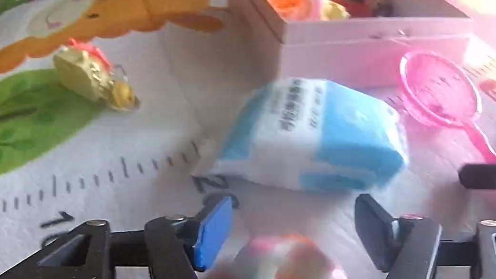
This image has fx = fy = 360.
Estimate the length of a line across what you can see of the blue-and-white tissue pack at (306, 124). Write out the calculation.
Actual span ≈ 7.0 cm
Opposite edges: (297, 189), (313, 79)
Span in pixels = √((313 - 297)² + (189 - 79)²) = 111 px
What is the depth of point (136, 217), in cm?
18.5
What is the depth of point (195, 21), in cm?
38.7
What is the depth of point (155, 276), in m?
0.070
